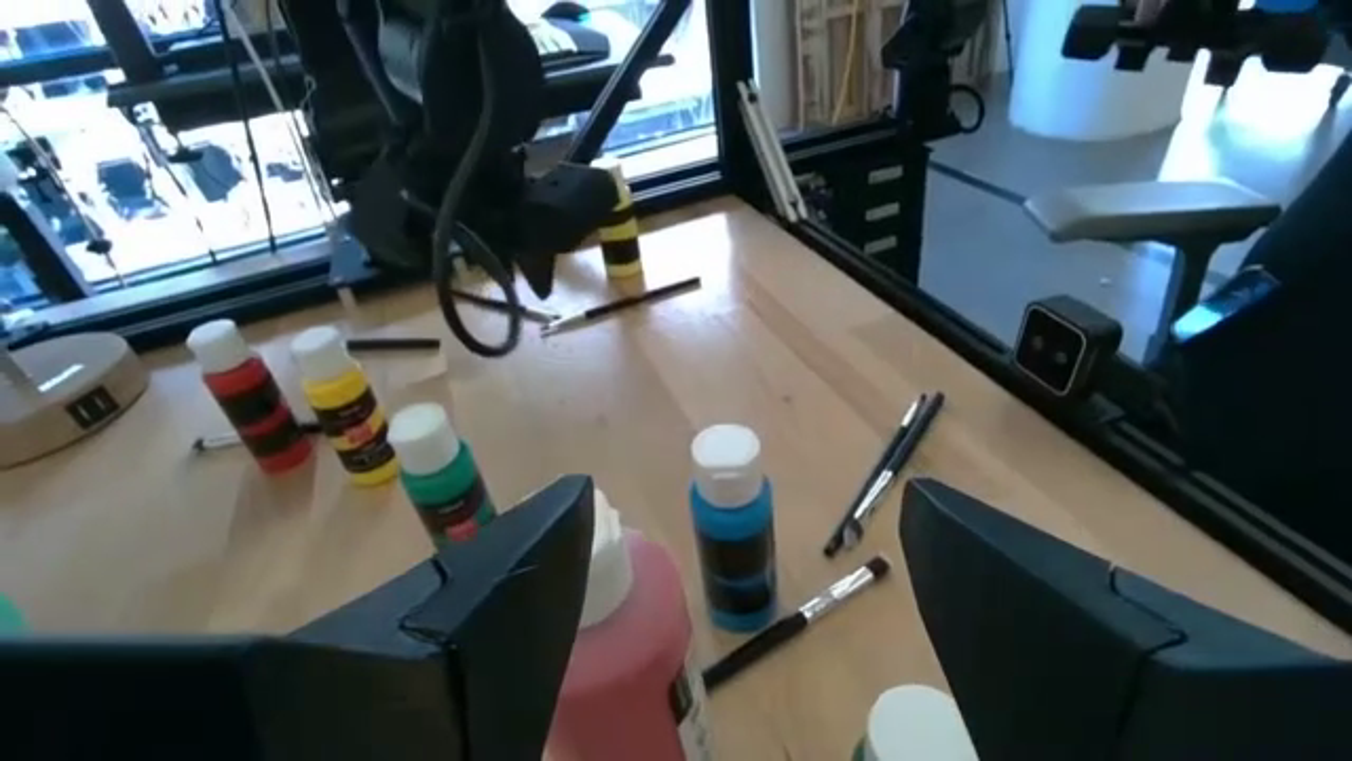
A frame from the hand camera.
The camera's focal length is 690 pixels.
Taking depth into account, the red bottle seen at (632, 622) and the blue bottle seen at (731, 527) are 119 mm apart.
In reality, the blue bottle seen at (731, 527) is 33 mm wide.
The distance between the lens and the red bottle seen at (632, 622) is 158 mm.
